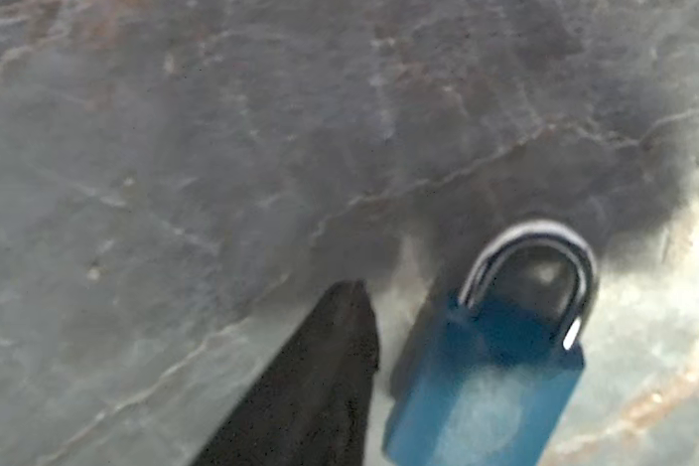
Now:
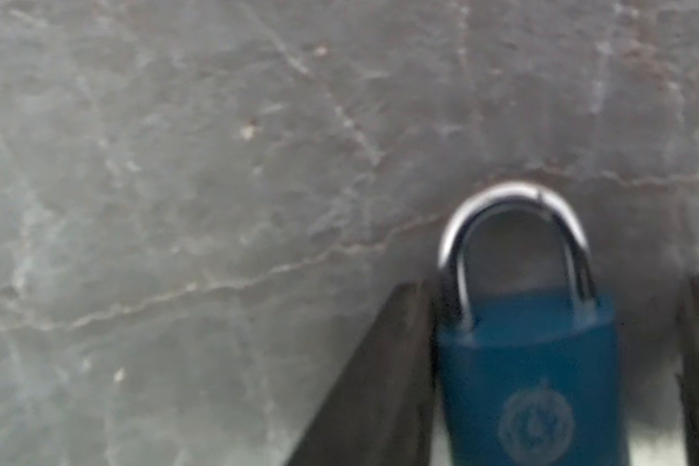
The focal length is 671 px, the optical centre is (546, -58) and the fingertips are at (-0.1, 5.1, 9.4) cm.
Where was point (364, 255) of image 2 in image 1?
[238, 331]
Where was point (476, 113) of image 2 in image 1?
[287, 178]
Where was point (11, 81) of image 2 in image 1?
out of view
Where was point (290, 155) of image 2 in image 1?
[139, 277]
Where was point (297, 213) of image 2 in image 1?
[165, 320]
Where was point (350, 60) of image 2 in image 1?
[158, 178]
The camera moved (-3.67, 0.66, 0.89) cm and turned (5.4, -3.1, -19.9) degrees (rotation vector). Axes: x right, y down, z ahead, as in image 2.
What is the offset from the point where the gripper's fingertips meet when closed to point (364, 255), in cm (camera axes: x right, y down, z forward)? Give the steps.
Match in image 1: (238, 331)
Lens distortion: small
With the camera's turn undone = (238, 331) rotated by (-5.4, 3.1, 19.9) degrees = (139, 278)
Shift in x = 139 - 364 = -225 px
Pixels from centre = 139 - 546 = -407 px
Depth = (focal length · move right - pixels from centre · move ahead) / shift = (671 · (-3.67) - (-407) · 0.89) / (-225) = (-2462.57 - (-362.23)) / (-225) = -2100.34 / (-225) = 9.3 cm
Right of the camera ≈ -2.5 cm
Down from the camera ≈ 4.1 cm
Offset = (right, down, depth) - fingertips = (-2.5, 4.1, 9.3) - (-0.1, 5.1, 9.4) = (-2.4, -1.0, -0.1) cm
Would the fingertips close on that exact spot? maybe
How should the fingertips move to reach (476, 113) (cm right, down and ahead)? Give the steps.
Match in image 1: (287, 178)
Lens distortion: small
With the camera's turn undone = (287, 178) rotated by (-5.4, 3.1, 19.9) degrees = (244, 145)
Shift in x = 244 - 476 = -232 px
Pixels from centre = 244 - 546 = -302 px
Depth = (focal length · move right - pixels from centre · move ahead) / shift = (671 · (-3.67) - (-302) · 0.89) / (-232) = (-2462.57 - (-268.78)) / (-232) = -2193.79 / (-232) = 9.5 cm
Right of the camera = (x - centre x) · depth / focal length = (476 - 546) · 9.5 / 671 = -1.0 cm
Down from the camera = (y - centre y) · depth / focal length = (113 - (-58)) · 9.5 / 671 = 2.4 cm
Offset = (right, down, depth) - fingertips = (-1.0, 2.4, 9.5) - (-0.1, 5.1, 9.4) = (-0.9, -2.7, 0.1) cm
Would the fingertips close on that exact spot? no
